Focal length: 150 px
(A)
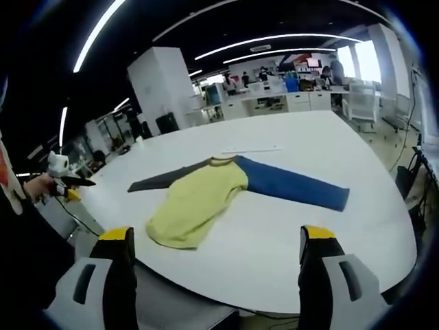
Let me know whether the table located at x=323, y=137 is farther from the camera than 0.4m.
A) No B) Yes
B
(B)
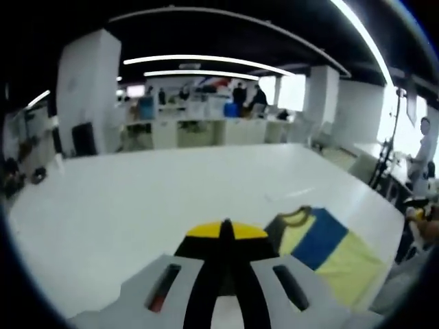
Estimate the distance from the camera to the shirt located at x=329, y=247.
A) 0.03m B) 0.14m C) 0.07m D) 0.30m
D
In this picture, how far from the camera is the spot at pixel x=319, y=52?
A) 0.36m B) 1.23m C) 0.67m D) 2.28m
D
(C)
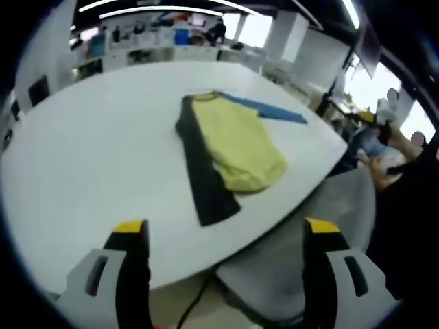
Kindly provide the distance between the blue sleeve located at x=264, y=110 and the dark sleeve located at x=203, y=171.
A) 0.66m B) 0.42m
B
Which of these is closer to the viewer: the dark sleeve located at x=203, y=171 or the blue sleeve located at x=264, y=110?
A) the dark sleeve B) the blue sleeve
A
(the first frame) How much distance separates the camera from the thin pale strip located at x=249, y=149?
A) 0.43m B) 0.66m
B
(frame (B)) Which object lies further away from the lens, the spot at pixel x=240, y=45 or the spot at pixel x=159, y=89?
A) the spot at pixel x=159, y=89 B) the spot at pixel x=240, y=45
A
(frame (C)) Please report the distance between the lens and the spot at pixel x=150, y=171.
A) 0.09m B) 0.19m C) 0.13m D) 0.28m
D
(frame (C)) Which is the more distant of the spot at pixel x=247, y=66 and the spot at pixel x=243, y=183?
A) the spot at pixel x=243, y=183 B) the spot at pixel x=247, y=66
B
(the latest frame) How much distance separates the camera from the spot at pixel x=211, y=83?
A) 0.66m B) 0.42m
A
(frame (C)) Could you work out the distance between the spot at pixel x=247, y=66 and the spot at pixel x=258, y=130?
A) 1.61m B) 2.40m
B
